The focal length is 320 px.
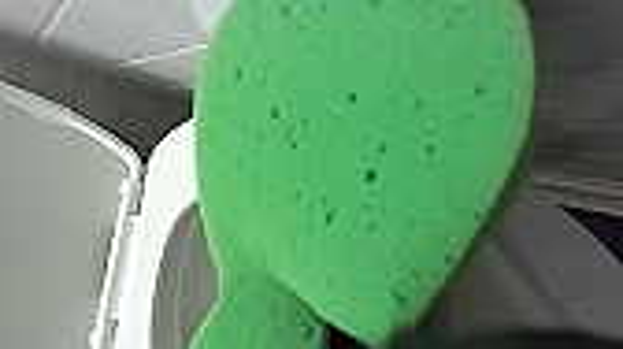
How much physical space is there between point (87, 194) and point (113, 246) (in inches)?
2.78

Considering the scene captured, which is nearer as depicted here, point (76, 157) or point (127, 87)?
point (76, 157)

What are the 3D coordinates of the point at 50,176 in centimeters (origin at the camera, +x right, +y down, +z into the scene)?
(-29.4, -0.1, 37.4)

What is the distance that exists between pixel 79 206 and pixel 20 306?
0.124 meters

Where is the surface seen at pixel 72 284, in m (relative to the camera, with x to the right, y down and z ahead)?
(-0.275, 0.127, 0.384)

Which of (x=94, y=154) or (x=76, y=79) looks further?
(x=76, y=79)

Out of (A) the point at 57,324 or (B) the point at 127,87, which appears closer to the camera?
(A) the point at 57,324

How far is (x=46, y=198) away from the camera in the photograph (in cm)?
37.4

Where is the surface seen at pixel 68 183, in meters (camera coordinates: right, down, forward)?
(-0.279, 0.008, 0.383)

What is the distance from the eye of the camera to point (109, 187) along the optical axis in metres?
0.402

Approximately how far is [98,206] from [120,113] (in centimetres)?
36.2

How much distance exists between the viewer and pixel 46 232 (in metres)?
0.374

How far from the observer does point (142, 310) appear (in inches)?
14.26

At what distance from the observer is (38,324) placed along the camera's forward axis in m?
0.368

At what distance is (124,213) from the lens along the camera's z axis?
395mm

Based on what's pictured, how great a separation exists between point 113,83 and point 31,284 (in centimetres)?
44.4

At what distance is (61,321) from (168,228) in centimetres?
18.1

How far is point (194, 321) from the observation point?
41.2 cm

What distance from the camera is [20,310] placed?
361mm

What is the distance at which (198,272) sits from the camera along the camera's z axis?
42.0cm

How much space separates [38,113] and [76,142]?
0.152 feet
